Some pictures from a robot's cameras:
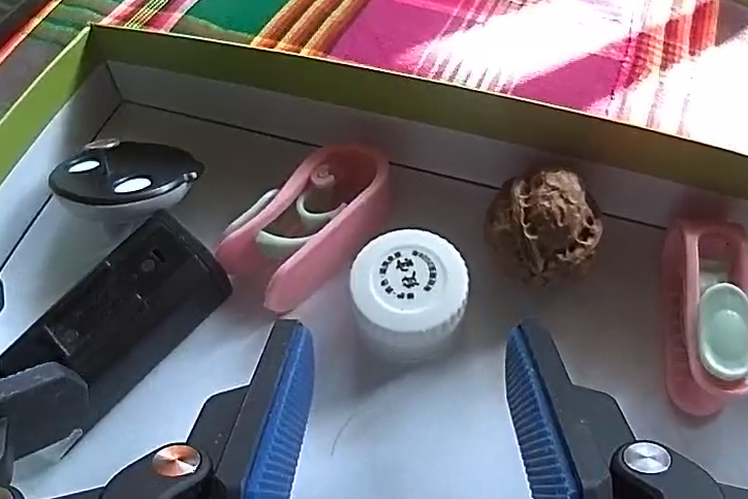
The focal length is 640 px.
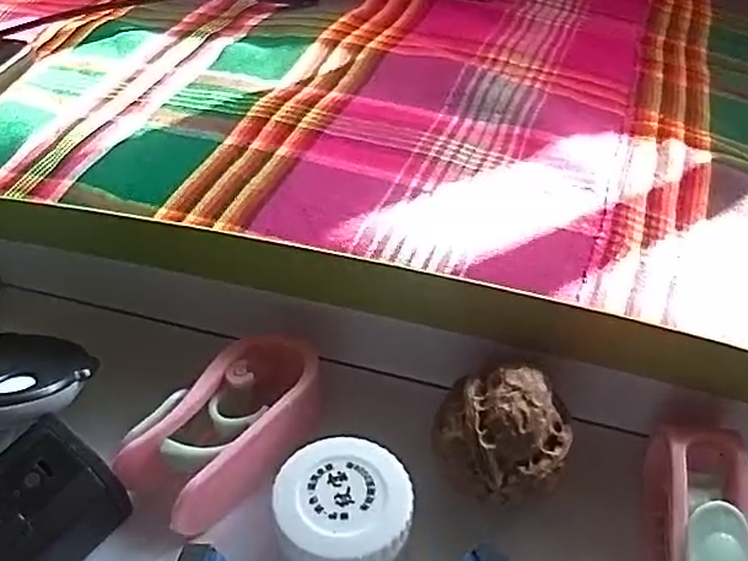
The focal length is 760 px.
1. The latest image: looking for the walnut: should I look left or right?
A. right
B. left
A
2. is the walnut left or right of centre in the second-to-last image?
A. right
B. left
A
